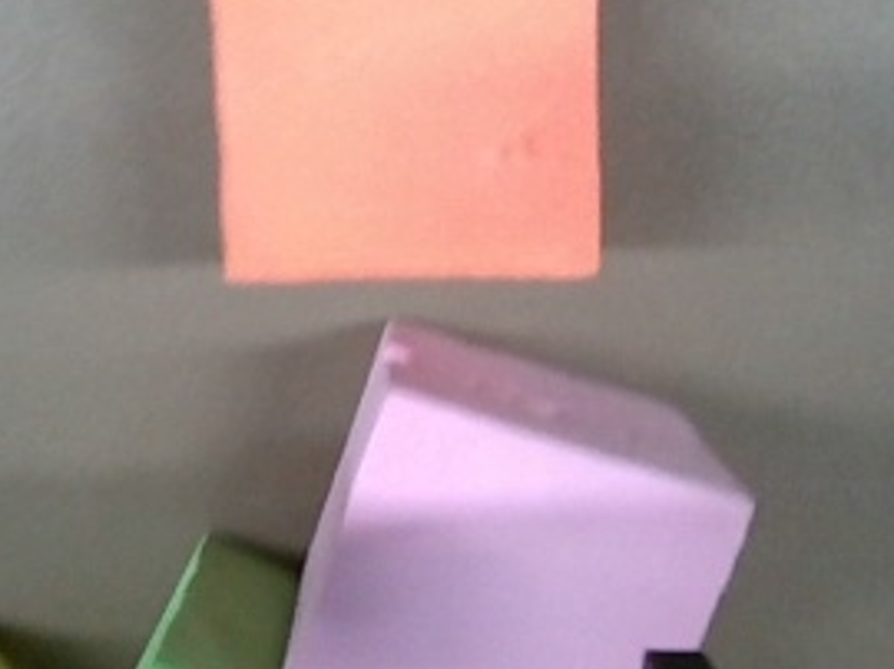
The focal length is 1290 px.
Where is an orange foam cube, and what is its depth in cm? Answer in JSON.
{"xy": [405, 31], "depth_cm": 20.0}
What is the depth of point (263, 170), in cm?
20.4
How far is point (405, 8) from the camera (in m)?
0.199
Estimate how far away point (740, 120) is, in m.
0.256
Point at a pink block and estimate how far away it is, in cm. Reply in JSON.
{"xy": [528, 528], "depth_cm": 20.6}
